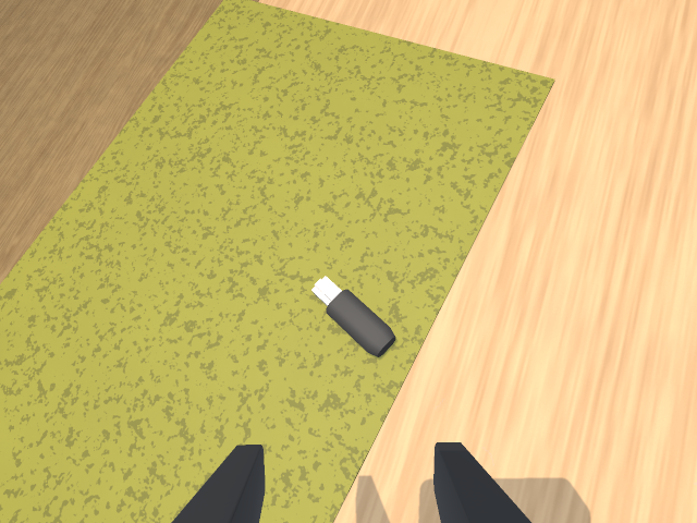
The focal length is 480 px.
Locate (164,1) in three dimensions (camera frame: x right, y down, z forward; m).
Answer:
(-0.693, -0.980, 1.830)

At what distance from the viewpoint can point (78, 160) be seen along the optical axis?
5.225 feet

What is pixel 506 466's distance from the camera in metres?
0.234

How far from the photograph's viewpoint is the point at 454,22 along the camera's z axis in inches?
13.76

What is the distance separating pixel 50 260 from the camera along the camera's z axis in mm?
331

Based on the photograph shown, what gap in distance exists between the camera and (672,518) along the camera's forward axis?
0.703ft

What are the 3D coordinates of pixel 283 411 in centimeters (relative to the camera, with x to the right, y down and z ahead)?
(-3.5, 8.1, 26.2)

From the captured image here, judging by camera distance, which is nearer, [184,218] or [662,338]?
[662,338]

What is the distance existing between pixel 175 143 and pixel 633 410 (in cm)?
32.8

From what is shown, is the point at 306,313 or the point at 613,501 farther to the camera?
the point at 306,313

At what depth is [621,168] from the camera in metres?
0.282

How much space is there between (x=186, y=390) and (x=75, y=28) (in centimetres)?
209.4

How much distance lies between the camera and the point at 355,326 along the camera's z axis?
0.259m

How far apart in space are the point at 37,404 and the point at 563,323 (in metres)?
0.307

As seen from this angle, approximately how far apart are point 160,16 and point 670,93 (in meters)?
1.926

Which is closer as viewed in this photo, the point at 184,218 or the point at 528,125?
the point at 528,125

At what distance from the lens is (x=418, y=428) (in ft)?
0.813

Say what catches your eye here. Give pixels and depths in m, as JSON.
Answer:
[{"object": "plug", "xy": [355, 317], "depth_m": 0.261}]
